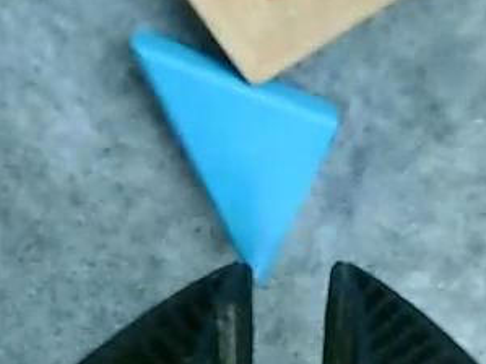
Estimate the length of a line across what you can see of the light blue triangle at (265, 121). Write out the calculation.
True size ≈ 2.2 cm
Edges: (191, 161), (313, 96)
Apparent size = √((313 - 191)² + (161 - 96)²) = 138 px
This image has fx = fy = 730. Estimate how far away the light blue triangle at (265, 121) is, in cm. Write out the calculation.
Distance = focal length · true size / apparent size = 730 · 2.2 / 138 = 11.6 cm
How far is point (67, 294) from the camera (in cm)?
14.0
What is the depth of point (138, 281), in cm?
13.8
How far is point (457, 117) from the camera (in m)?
0.123
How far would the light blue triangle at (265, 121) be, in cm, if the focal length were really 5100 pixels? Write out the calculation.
Distance = focal length · true size / apparent size = 5100 · 2.2 / 138 = 81.3 cm
